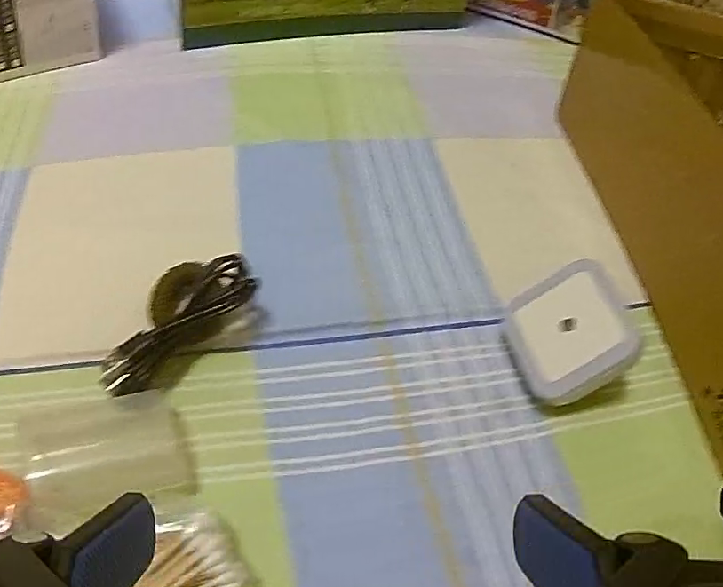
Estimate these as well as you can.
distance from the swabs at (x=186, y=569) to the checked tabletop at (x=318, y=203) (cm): 25
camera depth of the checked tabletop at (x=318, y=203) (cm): 42
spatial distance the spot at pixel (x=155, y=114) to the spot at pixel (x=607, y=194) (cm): 33
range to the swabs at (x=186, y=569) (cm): 24
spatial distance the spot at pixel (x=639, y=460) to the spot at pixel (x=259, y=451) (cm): 20
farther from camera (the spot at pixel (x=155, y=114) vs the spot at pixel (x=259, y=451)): spot at pixel (x=155, y=114)
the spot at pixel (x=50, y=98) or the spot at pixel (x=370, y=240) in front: spot at pixel (x=370, y=240)
